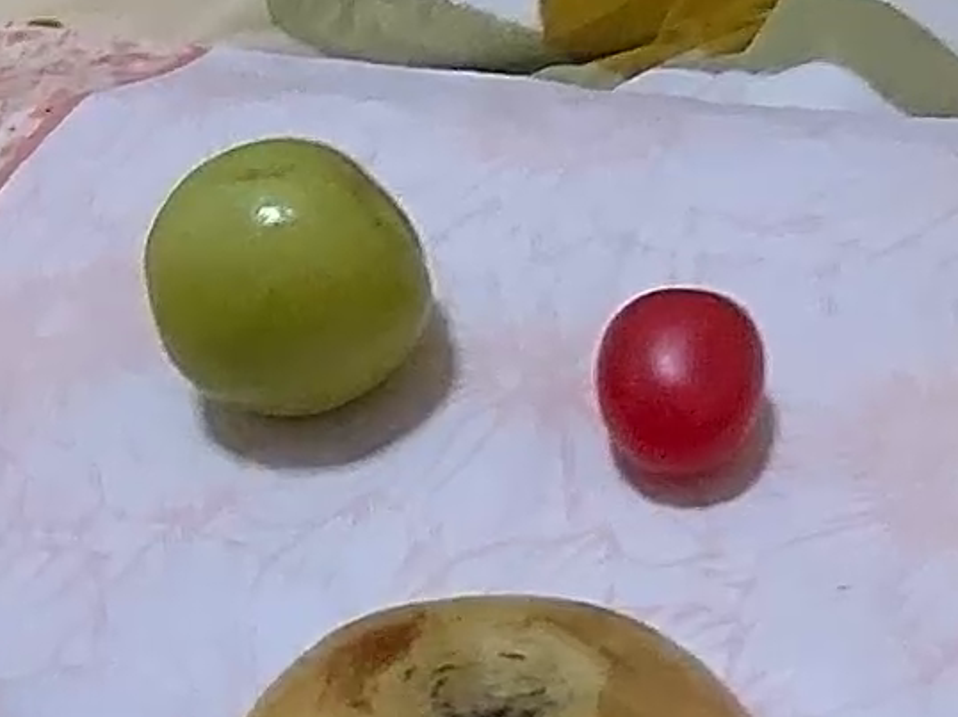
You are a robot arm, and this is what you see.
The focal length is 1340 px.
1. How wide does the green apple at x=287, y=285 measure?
5 cm.
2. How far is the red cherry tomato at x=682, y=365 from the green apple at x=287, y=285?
7 cm.
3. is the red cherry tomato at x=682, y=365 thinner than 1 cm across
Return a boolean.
False
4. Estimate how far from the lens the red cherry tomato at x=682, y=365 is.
22 cm.
